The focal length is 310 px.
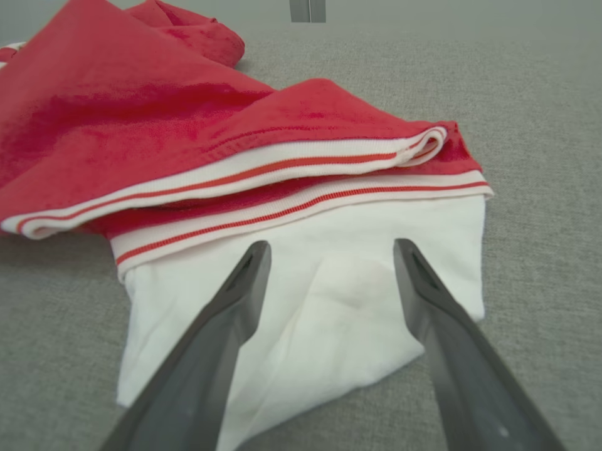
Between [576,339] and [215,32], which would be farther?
[215,32]

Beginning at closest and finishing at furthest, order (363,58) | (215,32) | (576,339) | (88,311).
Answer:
(576,339), (88,311), (215,32), (363,58)

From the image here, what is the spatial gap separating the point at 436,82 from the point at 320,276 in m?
0.168

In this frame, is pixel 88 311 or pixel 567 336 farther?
pixel 88 311

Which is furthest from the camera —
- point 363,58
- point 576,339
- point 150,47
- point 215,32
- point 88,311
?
point 363,58

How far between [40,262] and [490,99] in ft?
0.864

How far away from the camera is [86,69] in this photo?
14.7 centimetres

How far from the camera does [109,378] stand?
0.115 metres

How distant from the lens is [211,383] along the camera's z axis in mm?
66

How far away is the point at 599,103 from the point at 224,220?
0.239m

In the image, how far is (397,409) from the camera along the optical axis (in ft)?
0.317

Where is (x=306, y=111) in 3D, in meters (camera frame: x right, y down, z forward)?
(0.003, -0.051, 0.139)

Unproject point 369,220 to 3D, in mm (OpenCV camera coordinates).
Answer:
(29, -2, 130)

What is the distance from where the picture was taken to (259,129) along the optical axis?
13.4cm

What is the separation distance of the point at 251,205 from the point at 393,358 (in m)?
0.083

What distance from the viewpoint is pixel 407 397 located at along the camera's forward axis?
9.8 cm

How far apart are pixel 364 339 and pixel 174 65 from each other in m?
0.154

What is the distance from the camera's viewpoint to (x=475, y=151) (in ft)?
0.520

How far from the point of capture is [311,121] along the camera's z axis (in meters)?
0.137

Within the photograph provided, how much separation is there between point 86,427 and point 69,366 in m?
0.024

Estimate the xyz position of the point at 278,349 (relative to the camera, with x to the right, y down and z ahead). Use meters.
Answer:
(-0.008, 0.043, 0.109)

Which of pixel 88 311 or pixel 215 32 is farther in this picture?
pixel 215 32

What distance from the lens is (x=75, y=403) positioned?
0.113 metres
